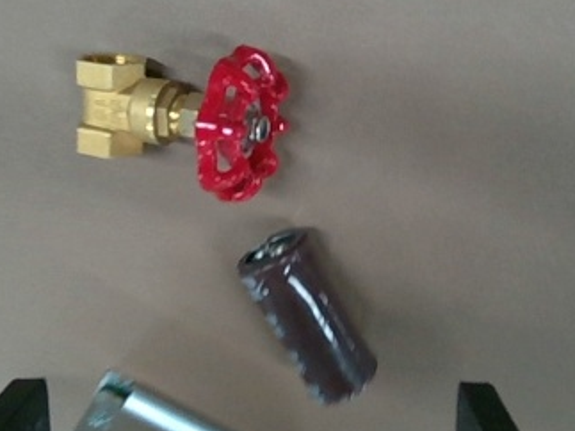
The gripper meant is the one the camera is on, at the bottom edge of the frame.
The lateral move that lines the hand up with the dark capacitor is 15 mm to the right.
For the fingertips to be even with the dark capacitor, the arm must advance 88 mm.
